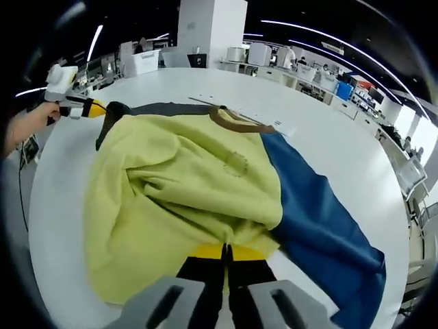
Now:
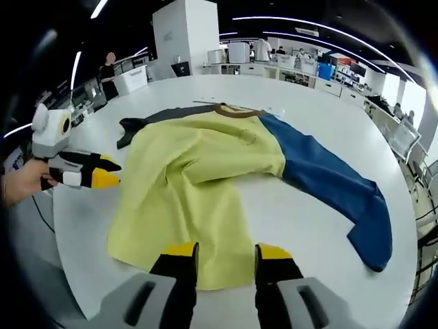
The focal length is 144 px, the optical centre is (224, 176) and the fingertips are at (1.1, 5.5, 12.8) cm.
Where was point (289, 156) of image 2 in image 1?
[288, 209]
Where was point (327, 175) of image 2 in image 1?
[330, 244]
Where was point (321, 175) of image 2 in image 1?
[323, 245]
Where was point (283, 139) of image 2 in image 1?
[286, 178]
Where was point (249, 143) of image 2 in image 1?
[237, 175]
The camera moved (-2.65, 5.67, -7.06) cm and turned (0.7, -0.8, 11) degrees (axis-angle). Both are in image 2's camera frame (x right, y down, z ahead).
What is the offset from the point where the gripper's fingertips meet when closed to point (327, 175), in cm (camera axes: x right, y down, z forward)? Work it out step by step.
In image 1: (330, 244)
Lens distortion: too large to triangulate
Depth ≈ 17.9 cm
Right of the camera ≈ 15.6 cm
Down from the camera ≈ -0.2 cm
Offset = (right, down, depth) - fingertips = (15.6, -0.2, 17.9) - (1.1, 5.5, 12.8) = (14.5, -5.7, 5.1) cm
Between the fingers? no
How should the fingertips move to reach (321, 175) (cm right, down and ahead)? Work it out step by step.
In image 1: (323, 245)
Lens distortion: too large to triangulate
Depth ≈ 18.0 cm
Right of the camera ≈ 14.5 cm
Down from the camera ≈ 0.0 cm
Offset = (right, down, depth) - fingertips = (14.5, 0.0, 18.0) - (1.1, 5.5, 12.8) = (13.4, -5.5, 5.2) cm
Between the fingers? no
